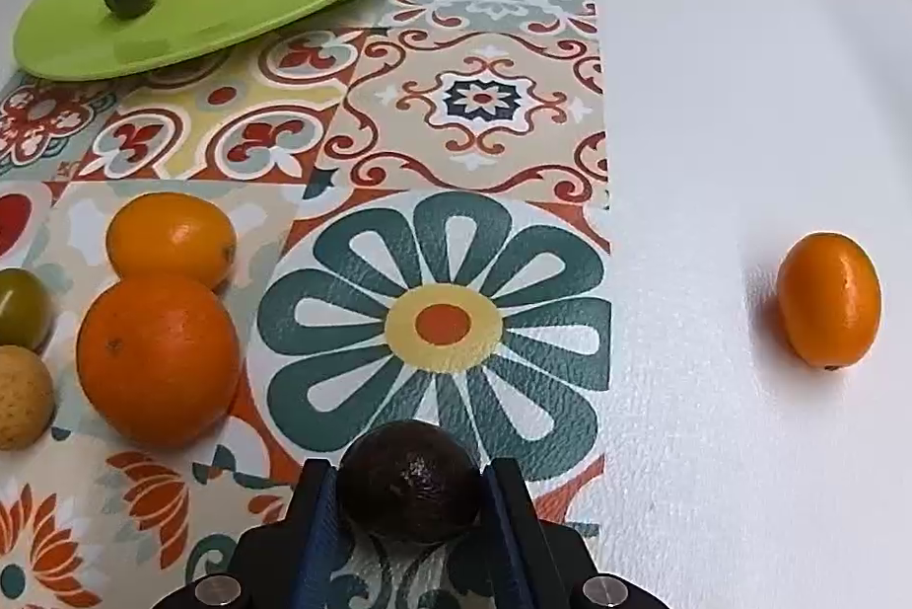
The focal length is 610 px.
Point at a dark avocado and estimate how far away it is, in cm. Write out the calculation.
Position in the image: (410, 484)
Opposite edges: (393, 539), (431, 424)
Size in pixels = √((431 − 393)² + (539 − 424)²) = 121 px
True size ≈ 2.4 cm
Depth = focal length × true size / size in pixels = 610 × 2.4 / 121 = 12.1 cm
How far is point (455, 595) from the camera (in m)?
0.118
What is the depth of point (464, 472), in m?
0.115
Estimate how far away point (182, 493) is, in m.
0.134
